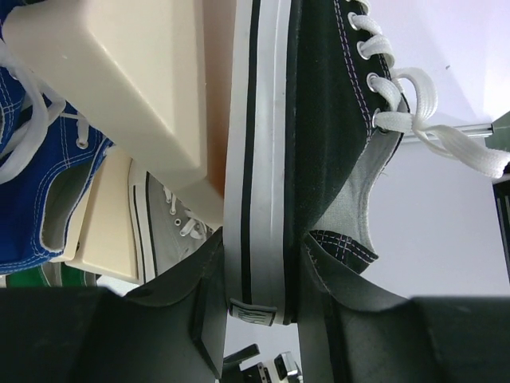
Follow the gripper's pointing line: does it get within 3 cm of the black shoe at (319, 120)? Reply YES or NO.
NO
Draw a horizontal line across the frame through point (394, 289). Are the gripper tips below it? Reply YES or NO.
NO
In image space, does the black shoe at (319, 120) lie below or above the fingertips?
Above
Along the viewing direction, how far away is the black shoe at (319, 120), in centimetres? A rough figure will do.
Approx. 14 cm
